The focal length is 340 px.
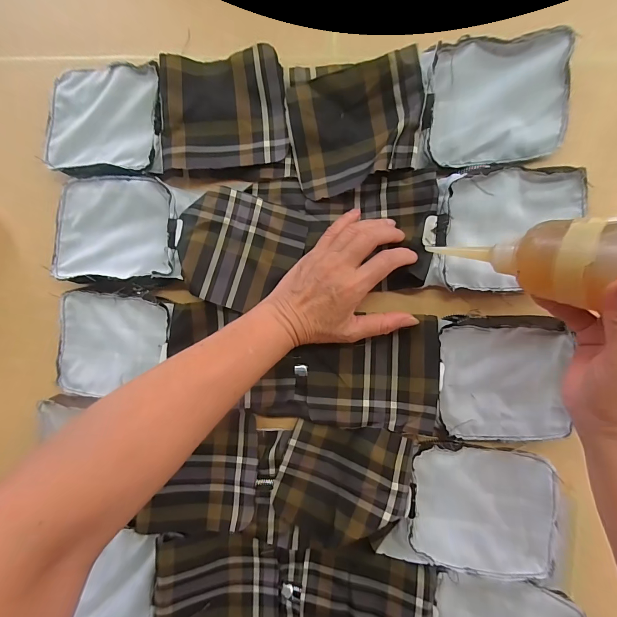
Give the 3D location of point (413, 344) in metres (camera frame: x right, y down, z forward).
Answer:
(0.103, 0.035, 0.330)

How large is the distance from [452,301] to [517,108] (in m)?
0.190

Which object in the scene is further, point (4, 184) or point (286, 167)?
point (4, 184)

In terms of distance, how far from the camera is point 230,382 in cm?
26.5

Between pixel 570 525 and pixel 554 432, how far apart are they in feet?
0.327

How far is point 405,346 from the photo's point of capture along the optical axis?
0.334 meters

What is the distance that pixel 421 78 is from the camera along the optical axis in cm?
31.4

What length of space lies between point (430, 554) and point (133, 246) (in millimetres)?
421

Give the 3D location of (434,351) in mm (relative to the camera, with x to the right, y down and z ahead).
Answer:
(122, 42, 324)

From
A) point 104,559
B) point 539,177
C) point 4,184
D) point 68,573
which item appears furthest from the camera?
point 4,184

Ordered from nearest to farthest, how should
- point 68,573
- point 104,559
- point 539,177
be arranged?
point 68,573
point 539,177
point 104,559

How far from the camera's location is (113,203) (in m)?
0.361

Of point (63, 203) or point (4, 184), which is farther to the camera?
point (4, 184)

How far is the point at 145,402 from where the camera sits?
214mm

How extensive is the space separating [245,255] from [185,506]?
0.862 ft

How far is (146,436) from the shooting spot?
8.10 inches

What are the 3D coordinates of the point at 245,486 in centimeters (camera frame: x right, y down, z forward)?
(-6.5, 18.2, 34.6)

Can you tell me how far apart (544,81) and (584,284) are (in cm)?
21.6

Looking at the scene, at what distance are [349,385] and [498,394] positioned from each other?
0.144m

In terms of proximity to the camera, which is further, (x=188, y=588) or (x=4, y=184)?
(x=4, y=184)

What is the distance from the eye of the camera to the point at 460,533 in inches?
12.52

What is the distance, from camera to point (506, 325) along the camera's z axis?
31.6 cm

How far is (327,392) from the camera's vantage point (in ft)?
1.131
